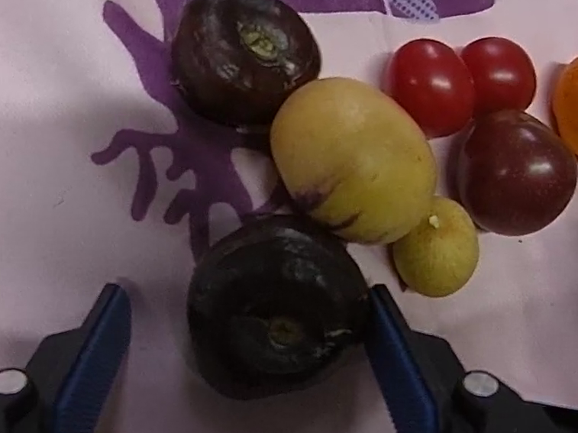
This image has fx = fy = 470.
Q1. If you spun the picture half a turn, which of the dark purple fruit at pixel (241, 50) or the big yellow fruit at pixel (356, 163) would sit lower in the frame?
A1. the dark purple fruit

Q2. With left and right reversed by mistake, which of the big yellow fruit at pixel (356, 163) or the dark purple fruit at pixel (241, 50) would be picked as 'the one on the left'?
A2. the big yellow fruit

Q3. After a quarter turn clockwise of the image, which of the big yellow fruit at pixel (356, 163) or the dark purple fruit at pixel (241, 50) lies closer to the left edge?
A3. the big yellow fruit

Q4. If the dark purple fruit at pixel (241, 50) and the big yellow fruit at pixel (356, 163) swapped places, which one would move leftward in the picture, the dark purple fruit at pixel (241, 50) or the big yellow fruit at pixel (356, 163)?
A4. the big yellow fruit

